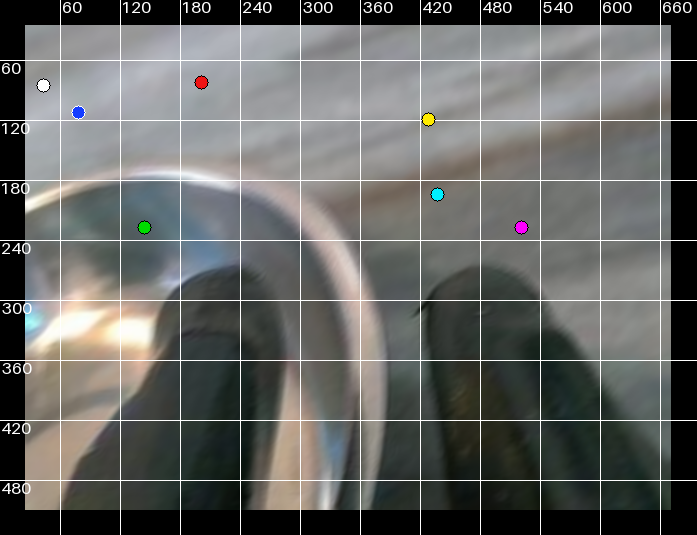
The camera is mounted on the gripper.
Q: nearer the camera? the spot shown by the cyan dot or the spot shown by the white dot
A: spot shown by the cyan dot
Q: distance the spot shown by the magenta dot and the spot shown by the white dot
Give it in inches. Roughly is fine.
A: 8
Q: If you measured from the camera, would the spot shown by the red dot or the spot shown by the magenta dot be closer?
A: spot shown by the magenta dot
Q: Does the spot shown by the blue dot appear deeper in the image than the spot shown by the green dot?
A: yes
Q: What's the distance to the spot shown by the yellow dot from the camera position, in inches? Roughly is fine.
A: 7
